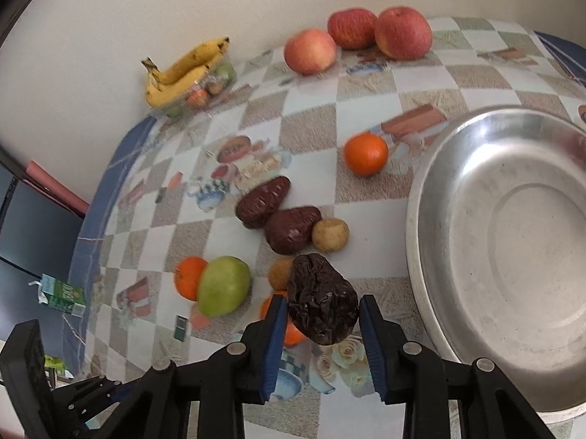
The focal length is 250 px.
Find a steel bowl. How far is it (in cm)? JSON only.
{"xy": [526, 245], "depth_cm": 13.4}
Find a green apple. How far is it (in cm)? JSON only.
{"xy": [225, 280], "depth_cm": 16.9}
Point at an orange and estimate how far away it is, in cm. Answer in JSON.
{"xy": [366, 151], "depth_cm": 17.5}
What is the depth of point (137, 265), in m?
0.27
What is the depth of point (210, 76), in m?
0.32
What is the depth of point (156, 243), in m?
0.27
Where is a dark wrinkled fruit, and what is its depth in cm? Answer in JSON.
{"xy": [322, 302], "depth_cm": 11.4}
